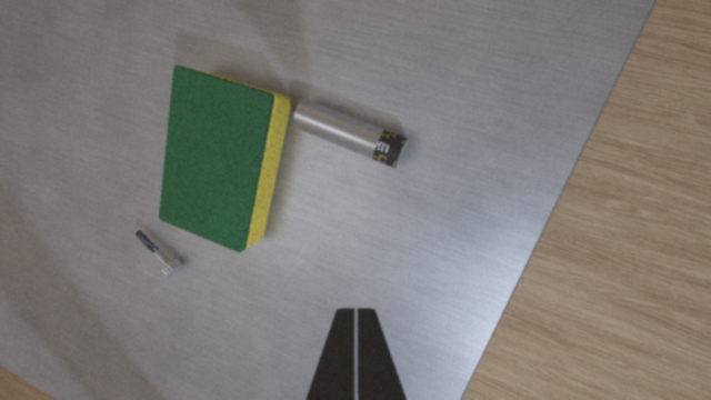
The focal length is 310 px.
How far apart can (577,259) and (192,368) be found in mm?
972

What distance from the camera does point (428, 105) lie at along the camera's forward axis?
6.83 inches

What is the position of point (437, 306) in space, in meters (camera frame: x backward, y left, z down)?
(-0.198, -0.052, 0.068)

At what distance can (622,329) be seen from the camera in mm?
875

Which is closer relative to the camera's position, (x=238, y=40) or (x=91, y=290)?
(x=238, y=40)

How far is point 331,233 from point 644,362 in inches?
45.80

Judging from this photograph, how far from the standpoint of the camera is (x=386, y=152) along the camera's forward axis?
167mm

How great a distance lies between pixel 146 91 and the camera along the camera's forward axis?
220mm

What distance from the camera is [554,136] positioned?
16.1 centimetres

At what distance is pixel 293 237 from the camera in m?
0.214

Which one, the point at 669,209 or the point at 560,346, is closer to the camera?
the point at 669,209

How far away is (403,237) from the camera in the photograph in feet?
0.635

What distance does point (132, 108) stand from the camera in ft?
0.743

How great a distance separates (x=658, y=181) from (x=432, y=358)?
0.929 metres

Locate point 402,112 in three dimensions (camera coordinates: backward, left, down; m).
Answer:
(-0.178, -0.027, -0.050)

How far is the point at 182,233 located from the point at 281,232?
86 mm

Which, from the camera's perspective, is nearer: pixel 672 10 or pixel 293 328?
pixel 293 328
